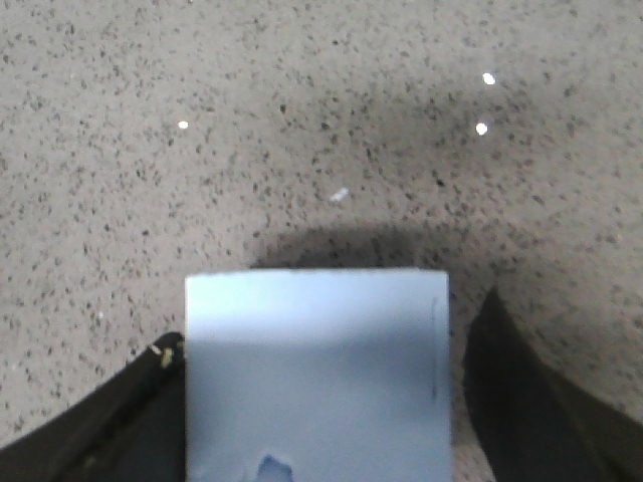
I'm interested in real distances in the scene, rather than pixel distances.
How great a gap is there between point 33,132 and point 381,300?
0.493 feet

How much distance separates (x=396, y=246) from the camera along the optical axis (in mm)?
168

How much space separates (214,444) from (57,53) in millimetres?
155

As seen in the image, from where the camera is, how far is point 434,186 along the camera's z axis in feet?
0.554

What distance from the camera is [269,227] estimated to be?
0.172 m

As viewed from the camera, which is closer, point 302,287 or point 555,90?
point 302,287

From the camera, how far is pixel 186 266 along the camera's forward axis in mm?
174

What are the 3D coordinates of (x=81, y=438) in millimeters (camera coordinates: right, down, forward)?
(-34, 30, 73)

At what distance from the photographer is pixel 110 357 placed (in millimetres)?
173

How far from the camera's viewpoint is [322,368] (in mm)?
101

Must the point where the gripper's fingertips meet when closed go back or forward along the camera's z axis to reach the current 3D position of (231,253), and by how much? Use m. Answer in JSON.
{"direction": "forward", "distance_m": 0.056}

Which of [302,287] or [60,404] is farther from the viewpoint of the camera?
[60,404]

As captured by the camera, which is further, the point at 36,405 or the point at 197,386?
the point at 36,405

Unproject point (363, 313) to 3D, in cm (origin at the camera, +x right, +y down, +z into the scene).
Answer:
(0.9, 1.7, 10.1)

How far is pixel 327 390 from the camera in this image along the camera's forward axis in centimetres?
10.1

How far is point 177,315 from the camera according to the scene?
0.173 m

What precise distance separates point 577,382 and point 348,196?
96mm

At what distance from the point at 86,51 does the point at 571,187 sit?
0.177 metres

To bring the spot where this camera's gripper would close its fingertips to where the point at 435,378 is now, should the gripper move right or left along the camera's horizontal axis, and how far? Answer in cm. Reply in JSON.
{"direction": "right", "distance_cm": 2.1}

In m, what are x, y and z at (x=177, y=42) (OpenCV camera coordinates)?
(-0.051, -0.068, 0.180)

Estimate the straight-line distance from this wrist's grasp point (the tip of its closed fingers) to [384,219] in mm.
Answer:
67

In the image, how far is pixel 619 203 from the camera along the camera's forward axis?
164 millimetres

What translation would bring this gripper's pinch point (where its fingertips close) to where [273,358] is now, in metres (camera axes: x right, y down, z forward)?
(-0.012, -0.005, -0.014)

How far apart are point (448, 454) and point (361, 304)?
0.034 meters
